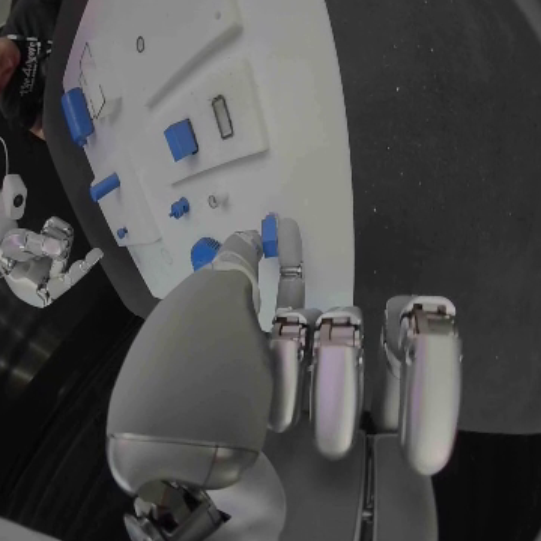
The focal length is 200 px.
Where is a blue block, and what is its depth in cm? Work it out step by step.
Location: (179, 137)
Edge pixels: (175, 123), (188, 155)
Size in pixels = sqrt((188 - 175)^2 + (155 - 123)^2) = 35 px
True size: about 2.3 cm
Distance = focal length * true size / size in pixels = 200 * 2.3 / 35 = 13.1 cm
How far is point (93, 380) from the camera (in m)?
0.811
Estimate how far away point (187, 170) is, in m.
0.164
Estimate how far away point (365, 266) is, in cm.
14.5
